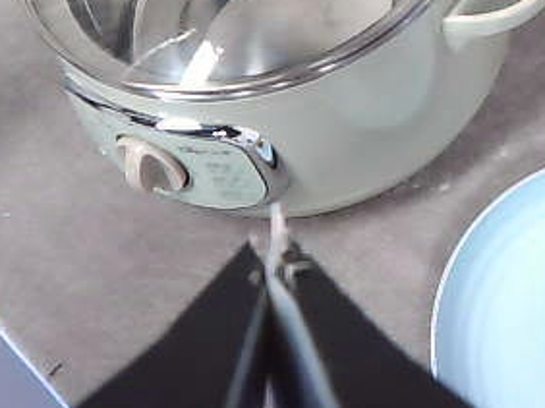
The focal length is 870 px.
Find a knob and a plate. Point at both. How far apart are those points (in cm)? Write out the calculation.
Knob: pixel (151, 171), depth ≈ 40.4 cm
Plate: pixel (538, 279), depth ≈ 42.0 cm
Gap across the image ≈ 19.1 cm
Depth gap = 42.0 − 40.4 = 1.6 cm
Straight-line distance = √(gap across the image² + depth gap²) = √(19.1² + 1.6²) = 19.2 cm
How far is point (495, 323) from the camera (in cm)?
41.3
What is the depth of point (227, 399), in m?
0.09
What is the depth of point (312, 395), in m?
0.09
